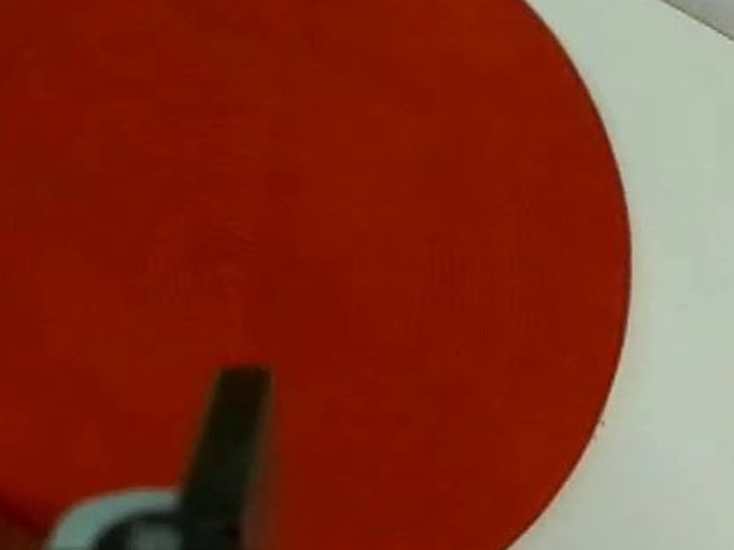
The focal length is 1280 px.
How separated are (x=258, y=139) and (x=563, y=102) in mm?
141

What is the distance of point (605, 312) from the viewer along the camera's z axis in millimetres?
609

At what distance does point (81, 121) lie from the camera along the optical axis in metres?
0.59

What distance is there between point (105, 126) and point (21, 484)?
0.18 meters

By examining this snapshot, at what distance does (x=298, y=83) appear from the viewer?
588 mm

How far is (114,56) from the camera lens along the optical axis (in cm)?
58.5

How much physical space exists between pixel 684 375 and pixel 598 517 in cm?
8.3

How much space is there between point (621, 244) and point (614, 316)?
0.114ft

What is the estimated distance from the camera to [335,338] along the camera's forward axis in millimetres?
609

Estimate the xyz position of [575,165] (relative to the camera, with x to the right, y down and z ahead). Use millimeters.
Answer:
(97, -51, 596)

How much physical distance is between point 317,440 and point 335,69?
0.581 ft

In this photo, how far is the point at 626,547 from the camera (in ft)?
2.09

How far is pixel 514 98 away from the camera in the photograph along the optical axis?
591 millimetres

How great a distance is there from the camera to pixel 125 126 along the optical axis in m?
0.59

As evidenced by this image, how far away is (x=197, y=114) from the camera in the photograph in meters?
0.59

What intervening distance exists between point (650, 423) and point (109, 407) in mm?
261

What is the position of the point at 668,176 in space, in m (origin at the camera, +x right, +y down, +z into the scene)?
(0.143, -0.047, 0.606)

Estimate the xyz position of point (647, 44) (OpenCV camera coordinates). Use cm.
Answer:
(13.0, -10.7, 59.6)
